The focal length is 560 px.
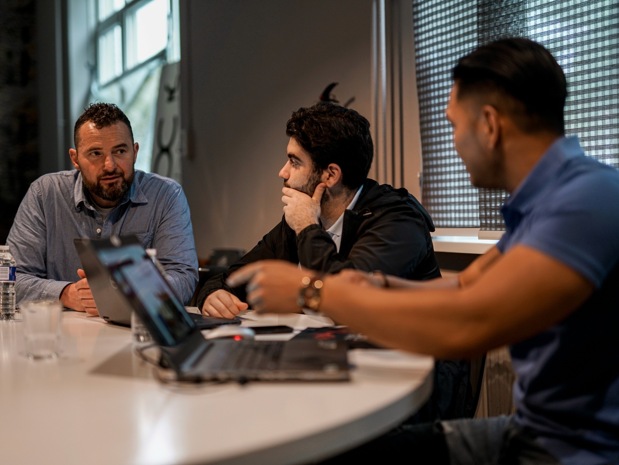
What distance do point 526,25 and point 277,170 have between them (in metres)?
1.93

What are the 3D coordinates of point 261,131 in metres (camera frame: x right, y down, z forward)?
(-0.33, -0.69, 3.84)

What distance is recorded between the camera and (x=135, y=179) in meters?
2.30

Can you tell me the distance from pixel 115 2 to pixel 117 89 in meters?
0.99

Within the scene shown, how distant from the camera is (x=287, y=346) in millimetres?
1088

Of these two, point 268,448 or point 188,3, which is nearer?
point 268,448

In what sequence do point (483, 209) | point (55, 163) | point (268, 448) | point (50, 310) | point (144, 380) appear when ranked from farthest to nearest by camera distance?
point (55, 163) → point (483, 209) → point (50, 310) → point (144, 380) → point (268, 448)

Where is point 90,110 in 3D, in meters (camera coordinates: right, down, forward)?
(-0.90, -0.50, 2.28)

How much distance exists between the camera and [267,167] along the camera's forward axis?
3.80 meters

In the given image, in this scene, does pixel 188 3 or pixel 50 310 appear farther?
pixel 188 3

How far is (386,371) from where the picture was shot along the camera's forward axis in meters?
0.97

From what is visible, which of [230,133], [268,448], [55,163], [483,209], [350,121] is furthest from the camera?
[55,163]

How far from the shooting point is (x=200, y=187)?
15.2 ft

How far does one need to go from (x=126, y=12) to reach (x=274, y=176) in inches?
134

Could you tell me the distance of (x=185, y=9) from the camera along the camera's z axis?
15.4 ft

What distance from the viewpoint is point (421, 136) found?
263cm

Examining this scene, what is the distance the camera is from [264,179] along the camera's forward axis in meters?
3.84

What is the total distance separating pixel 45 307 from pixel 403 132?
204 cm

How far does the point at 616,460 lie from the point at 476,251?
136cm

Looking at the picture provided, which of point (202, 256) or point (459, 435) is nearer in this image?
point (459, 435)

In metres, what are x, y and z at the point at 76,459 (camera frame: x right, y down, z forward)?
(-0.26, 0.26, 0.63)

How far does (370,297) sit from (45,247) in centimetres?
168

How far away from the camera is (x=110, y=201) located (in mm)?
2227
